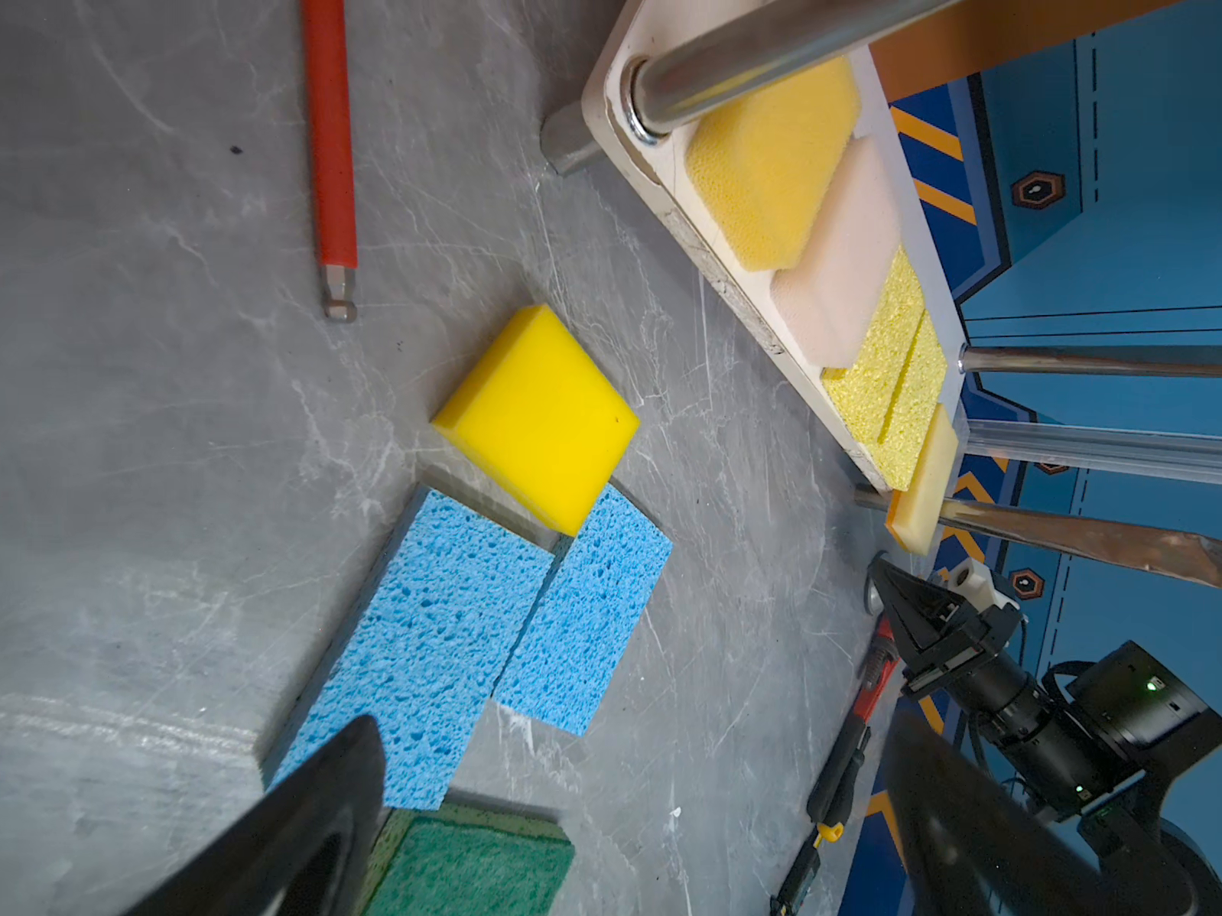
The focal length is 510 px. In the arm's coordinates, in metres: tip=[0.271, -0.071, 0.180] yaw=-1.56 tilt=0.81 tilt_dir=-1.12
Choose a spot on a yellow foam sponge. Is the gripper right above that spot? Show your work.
Yellow foam sponge: at (539, 418)
Where the gripper would land: (348, 535)
Error right in the picture ≈ 0.076 m
Error up in the picture ≈ 0.042 m
Picture right, in the arm's axes = (cos(yaw), sin(yaw)) = (cos(-1.56), sin(-1.56)) = (0.011, -1.000)
Picture up, in the arm's axes = (-sin(yaw), cos(yaw)) = (1.000, 0.011)
Move = error right × picture right + error up × picture up = 0.076 × (0.011, -1.000) + 0.042 × (1.000, 0.011) = (0.043, -0.076) m
Target = tip + move = (0.271, -0.071) + (0.043, -0.076) = (0.314, -0.147) m
Length of the move = √(0.043² + (-0.076)²) = 0.087 m
Lined up (within 0.02 m)? 0.087 ≥ 0.02, so no
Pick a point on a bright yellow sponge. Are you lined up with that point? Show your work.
Bright yellow sponge: at (901, 441)
Where the gripper would land: (348, 535)
Error right in the picture ≈ 0.375 m
Error up in the picture ≈ 0.011 m
Picture right, in the arm's axes = (cos(yaw), sin(yaw)) = (cos(-1.56), sin(-1.56)) = (0.011, -1.000)
Picture up, in the arm's axes = (-sin(yaw), cos(yaw)) = (1.000, 0.011)
Move = error right × picture right + error up × picture up = 0.375 × (0.011, -1.000) + 0.011 × (1.000, 0.011) = (0.015, -0.375) m
Target = tip + move = (0.271, -0.071) + (0.015, -0.375) = (0.286, -0.446) m
Length of the move = √(0.015² + (-0.375)²) = 0.375 m
Lined up (within 0.02 m)? 0.375 ≥ 0.02, so no
